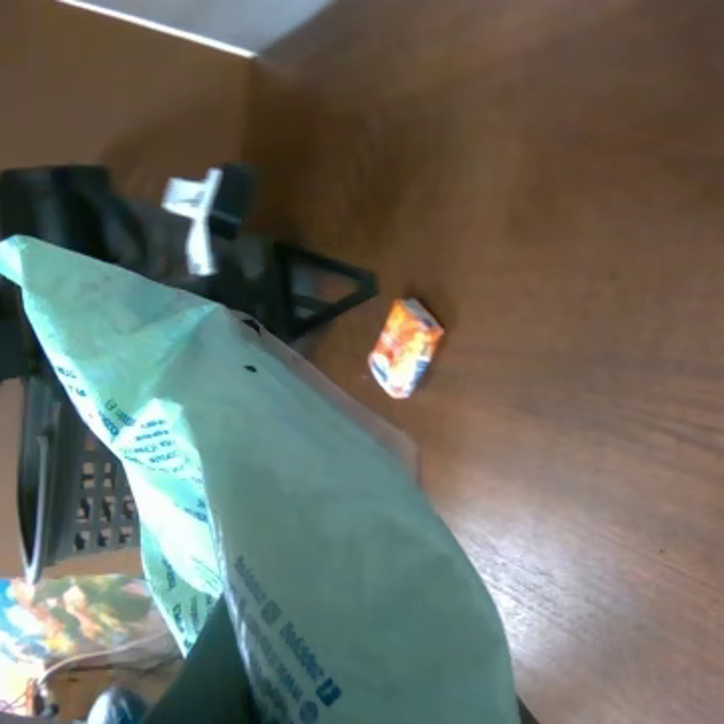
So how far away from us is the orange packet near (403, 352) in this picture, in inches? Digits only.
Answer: 22.1
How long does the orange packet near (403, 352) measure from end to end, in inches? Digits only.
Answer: 3.1
